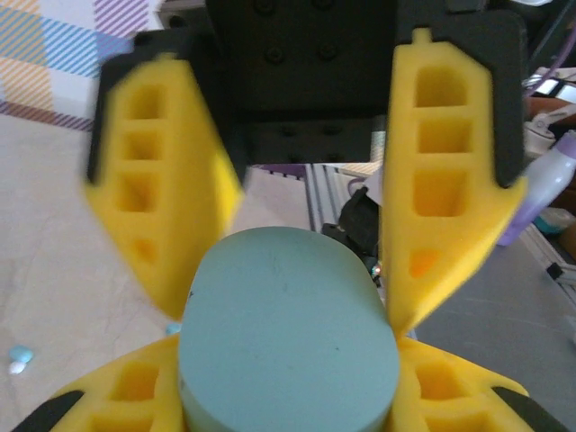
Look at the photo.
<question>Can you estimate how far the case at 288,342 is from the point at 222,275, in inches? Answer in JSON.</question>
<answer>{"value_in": 0.9}</answer>
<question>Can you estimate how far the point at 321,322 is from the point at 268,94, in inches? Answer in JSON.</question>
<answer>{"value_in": 3.4}</answer>
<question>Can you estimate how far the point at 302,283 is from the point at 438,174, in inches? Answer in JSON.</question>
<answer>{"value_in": 1.4}</answer>
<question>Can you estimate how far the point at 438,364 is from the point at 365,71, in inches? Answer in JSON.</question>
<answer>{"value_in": 3.4}</answer>
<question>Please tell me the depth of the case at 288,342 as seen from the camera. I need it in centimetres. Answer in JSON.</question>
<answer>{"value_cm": 6.0}</answer>
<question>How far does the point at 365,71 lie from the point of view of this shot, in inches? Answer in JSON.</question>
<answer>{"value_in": 4.4}</answer>
